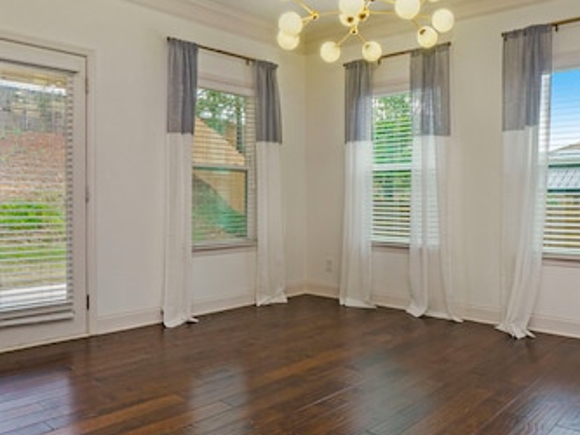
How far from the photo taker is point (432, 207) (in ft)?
15.3

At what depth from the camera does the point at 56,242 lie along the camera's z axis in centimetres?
418

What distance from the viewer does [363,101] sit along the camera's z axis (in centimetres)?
517

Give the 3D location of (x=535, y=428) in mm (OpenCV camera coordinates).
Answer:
(1155, 990, 2343)

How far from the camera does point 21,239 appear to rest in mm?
4019

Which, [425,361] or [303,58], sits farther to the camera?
[303,58]

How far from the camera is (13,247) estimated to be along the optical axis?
157 inches

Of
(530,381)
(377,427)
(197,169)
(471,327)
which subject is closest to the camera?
(377,427)

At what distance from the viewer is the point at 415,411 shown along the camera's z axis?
2.62m

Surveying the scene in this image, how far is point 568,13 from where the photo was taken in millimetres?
3805

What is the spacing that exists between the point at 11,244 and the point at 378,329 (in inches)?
110

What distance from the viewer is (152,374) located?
337cm

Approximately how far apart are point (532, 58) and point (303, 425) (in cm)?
327

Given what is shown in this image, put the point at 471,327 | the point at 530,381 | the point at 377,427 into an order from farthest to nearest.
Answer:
the point at 471,327 → the point at 530,381 → the point at 377,427

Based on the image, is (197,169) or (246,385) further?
(197,169)

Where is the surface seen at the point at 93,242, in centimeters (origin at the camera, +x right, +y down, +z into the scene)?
(-151, 19, 436)

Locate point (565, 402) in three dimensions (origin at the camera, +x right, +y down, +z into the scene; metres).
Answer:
(1.46, 0.98, 2.62)

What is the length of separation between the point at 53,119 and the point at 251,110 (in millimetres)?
1878

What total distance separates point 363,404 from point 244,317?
2284 millimetres

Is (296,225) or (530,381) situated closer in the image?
(530,381)

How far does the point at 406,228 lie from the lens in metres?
5.00

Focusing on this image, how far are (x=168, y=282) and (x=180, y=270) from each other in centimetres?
14

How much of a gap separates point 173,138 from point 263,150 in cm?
97
